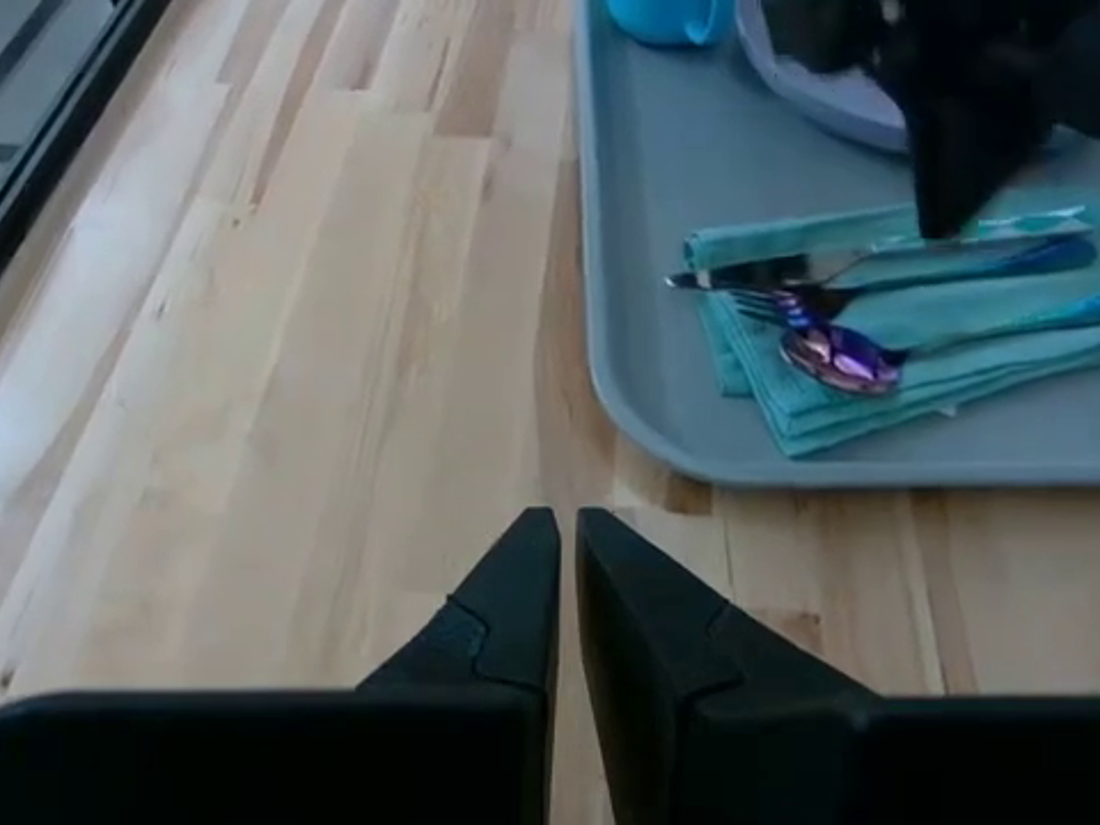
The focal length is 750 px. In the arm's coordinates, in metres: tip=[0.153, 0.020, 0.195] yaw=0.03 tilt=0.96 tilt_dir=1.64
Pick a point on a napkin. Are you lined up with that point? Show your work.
Napkin: at (938, 321)
Going straight down, the gripper lands at: (569, 781)
Error right in the image ≈ 0.192 m
Error up in the image ≈ 0.200 m
Image right, in the arm's axes = (cos(yaw), sin(yaw)) = (cos(0.03), sin(0.03)) = (1.000, 0.030)
Image up, in the arm's axes = (-sin(yaw), cos(yaw)) = (-0.030, 1.000)
Move = error right × image right + error up × image up = 0.192 × (1.000, 0.030) + 0.200 × (-0.030, 1.000) = (0.186, 0.206) m
Target = tip + move = (0.153, 0.020) + (0.186, 0.206) = (0.339, 0.226) m
Length of the move = √(0.186² + 0.206²) = 0.278 m
Lined up (within 0.02 m)? 0.278 ≥ 0.02, so no
